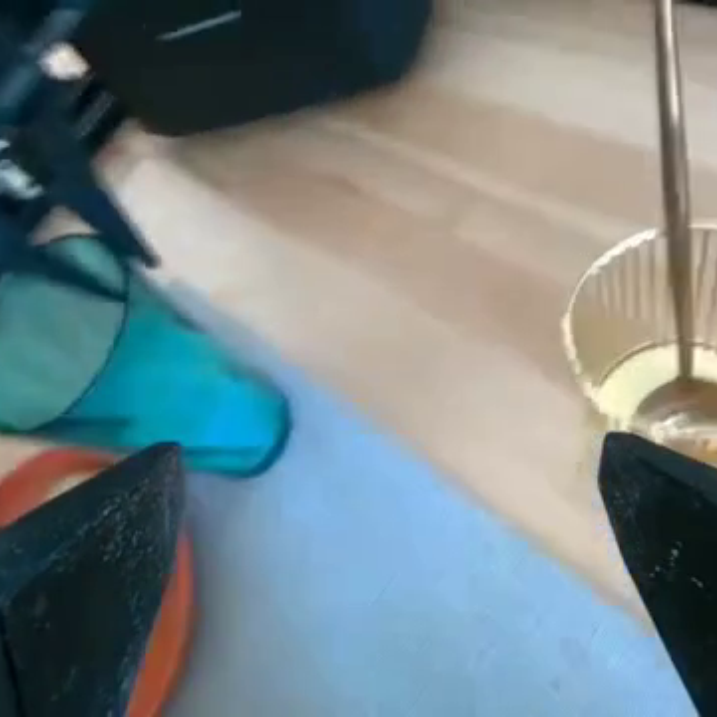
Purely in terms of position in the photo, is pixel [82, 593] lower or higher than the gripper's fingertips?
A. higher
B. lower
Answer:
B. lower
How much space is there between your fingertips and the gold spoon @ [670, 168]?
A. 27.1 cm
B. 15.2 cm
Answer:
B. 15.2 cm
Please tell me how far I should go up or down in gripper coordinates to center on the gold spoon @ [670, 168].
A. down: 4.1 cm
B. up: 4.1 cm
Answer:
B. up: 4.1 cm
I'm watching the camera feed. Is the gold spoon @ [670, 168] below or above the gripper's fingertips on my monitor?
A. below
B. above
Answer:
B. above
